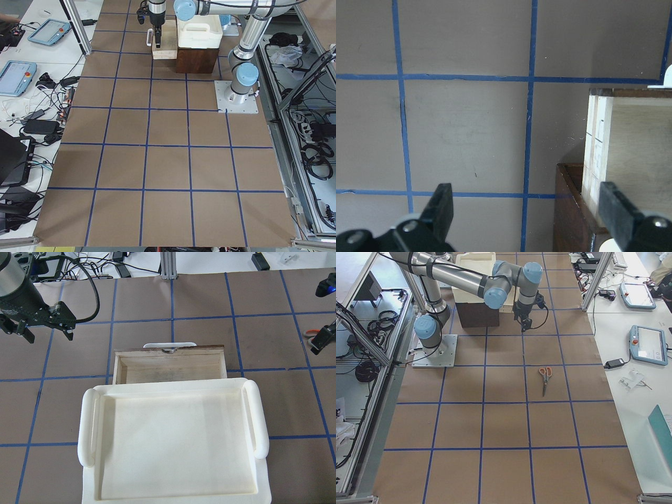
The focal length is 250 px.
(1) Quick one: lateral offset from the jaws to the drawer at 598,132?
A: 10.0 cm to the right B: 10.0 cm to the left
Solution: A
(2) Would moving the gripper 11 cm in its pointing direction leave it still before the drawer at 598,132?
A: Yes B: No
Solution: A
